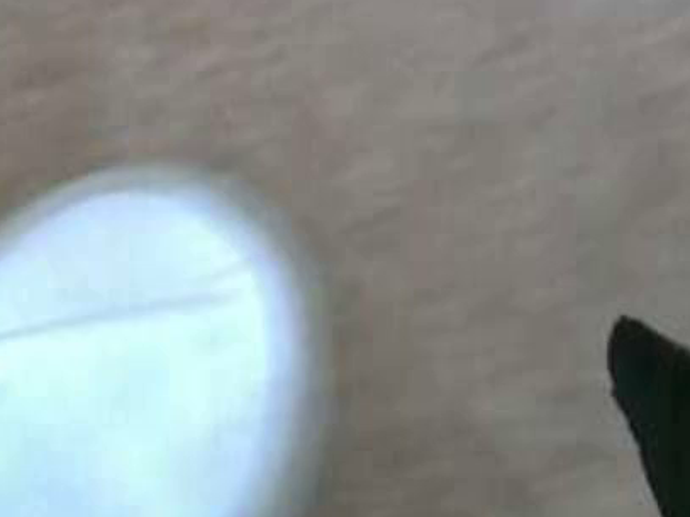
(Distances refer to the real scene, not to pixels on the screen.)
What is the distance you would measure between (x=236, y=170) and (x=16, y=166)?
6.7cm

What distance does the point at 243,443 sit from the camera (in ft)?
0.690

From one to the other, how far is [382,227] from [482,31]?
0.068 m

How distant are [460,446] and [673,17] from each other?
0.139m

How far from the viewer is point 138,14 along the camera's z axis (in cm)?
27.0

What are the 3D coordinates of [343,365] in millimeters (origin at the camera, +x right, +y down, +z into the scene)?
(-1, 22, 225)

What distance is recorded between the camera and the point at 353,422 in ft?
0.715

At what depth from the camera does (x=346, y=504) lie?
0.684 ft

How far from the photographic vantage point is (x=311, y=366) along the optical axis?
8.79 inches

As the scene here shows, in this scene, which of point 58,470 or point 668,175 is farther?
point 668,175

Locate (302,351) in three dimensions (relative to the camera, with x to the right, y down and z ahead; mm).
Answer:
(-12, 19, 225)

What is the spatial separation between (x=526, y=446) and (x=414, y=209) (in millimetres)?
61

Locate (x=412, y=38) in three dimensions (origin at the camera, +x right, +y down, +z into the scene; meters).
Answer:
(0.020, -0.052, 0.276)

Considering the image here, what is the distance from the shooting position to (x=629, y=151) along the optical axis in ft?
0.866

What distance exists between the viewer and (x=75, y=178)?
0.241m

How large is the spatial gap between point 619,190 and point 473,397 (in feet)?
0.230

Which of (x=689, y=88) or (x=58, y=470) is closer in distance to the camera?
(x=58, y=470)

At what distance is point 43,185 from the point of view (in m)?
0.239

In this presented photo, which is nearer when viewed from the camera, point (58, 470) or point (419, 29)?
point (58, 470)

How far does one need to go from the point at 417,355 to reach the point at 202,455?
62 mm

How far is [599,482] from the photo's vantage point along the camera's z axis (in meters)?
0.218
